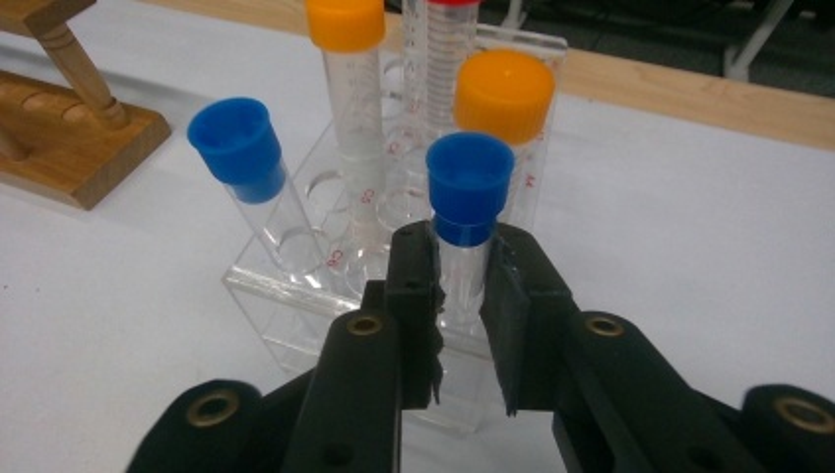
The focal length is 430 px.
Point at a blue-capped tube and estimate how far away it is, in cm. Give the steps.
Pixel: (233, 138)
Opposite edges: (212, 103), (322, 261)
Apparent size = √((322 − 212)² + (261 − 103)²) = 193 px
Physical size ≈ 4.2 cm
Distance = focal length × physical size / apparent size = 430 × 4.2 / 193 = 9.4 cm
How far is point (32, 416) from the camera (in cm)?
16.2
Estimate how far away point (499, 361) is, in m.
0.08
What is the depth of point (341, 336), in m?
0.07
